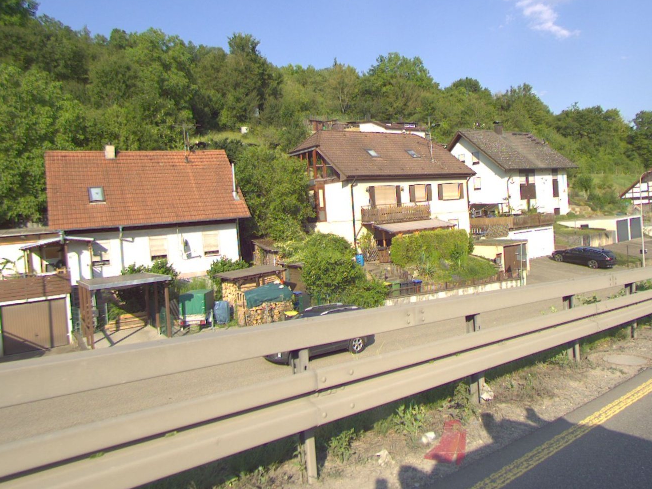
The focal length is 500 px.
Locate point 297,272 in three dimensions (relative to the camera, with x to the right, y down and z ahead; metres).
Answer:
(-1.55, 1.46, 26.64)

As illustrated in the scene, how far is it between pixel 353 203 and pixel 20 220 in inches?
944

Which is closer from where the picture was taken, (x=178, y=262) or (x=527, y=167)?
(x=178, y=262)

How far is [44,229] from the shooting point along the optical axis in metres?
29.7

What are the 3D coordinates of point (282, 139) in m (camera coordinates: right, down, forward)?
(-5.87, -13.64, 65.93)

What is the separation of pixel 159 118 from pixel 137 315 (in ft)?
84.8

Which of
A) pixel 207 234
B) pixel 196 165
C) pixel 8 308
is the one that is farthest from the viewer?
pixel 196 165

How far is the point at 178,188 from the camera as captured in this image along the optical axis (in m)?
29.2

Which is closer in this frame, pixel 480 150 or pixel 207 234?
pixel 207 234

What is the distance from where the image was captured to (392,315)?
25.3 meters

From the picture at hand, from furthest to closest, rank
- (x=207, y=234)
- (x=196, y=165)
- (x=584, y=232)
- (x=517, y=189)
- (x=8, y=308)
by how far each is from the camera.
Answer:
(x=517, y=189) → (x=584, y=232) → (x=196, y=165) → (x=207, y=234) → (x=8, y=308)

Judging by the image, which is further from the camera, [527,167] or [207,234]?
[527,167]

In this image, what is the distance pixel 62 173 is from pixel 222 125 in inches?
1989

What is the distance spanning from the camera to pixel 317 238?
28373mm

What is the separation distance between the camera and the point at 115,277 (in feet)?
72.9

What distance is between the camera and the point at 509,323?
19.9 m

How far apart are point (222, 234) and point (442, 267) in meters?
13.9

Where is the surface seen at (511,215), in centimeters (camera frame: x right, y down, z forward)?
(1782, -270, 4769)

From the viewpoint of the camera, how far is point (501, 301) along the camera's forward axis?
92.1ft

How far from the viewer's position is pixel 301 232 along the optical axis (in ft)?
102

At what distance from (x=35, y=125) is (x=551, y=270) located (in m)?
37.2

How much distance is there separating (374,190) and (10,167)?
23.7 meters

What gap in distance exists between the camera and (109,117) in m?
36.5
